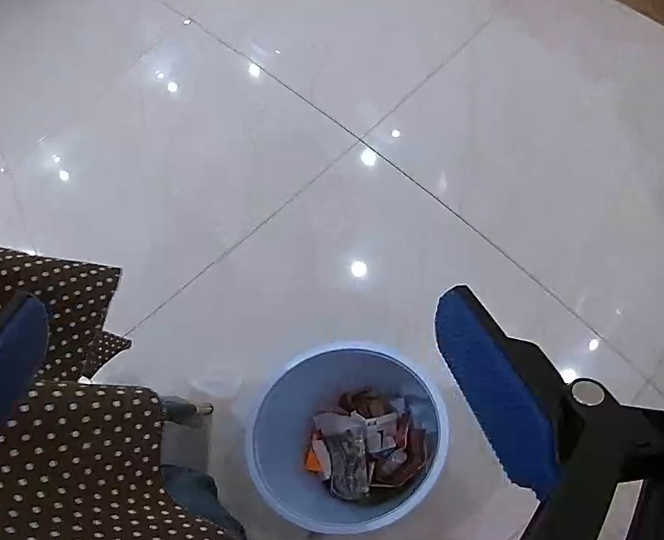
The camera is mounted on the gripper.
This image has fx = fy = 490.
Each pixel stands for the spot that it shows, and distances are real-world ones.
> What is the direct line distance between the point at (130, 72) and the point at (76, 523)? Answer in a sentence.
From the point at (130, 72) to the point at (76, 523) it is 147.3 cm.
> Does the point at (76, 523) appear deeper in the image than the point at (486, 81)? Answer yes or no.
no
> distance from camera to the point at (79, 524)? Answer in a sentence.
The camera is separated from the point at (79, 524) by 21.8 cm.
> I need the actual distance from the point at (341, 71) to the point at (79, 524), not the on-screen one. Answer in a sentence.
The Euclidean distance from the point at (341, 71) to the point at (79, 524) measures 115.5 cm.
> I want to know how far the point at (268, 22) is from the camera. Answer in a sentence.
Along the camera's viewing axis, the point at (268, 22) is 130.9 cm out.
